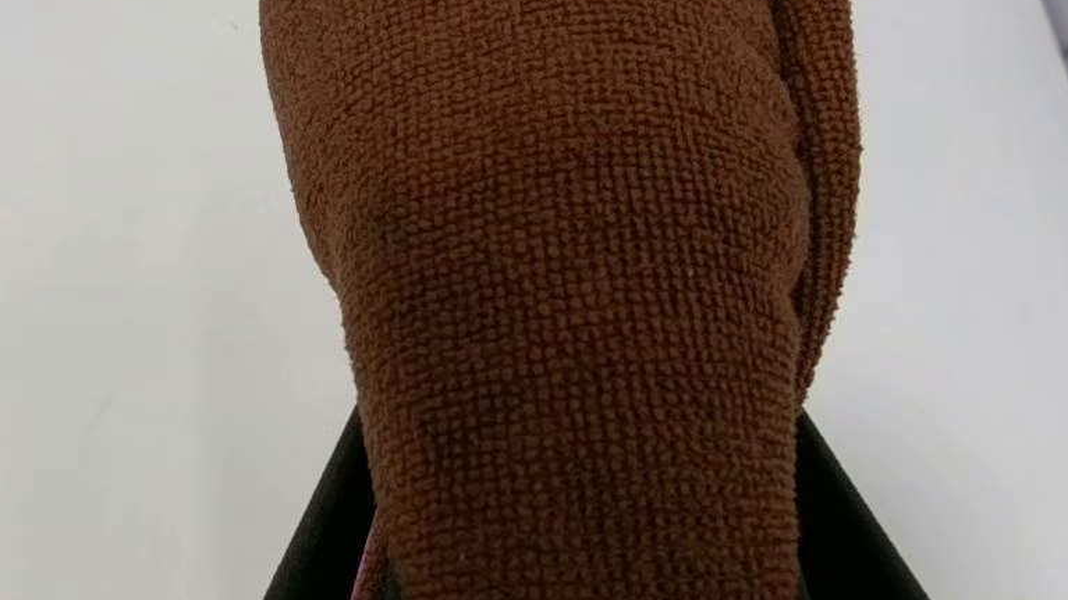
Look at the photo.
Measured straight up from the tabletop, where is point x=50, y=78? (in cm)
Roughly 0.0 centimetres.

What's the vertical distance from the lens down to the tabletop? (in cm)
Roughly 24.2 centimetres.

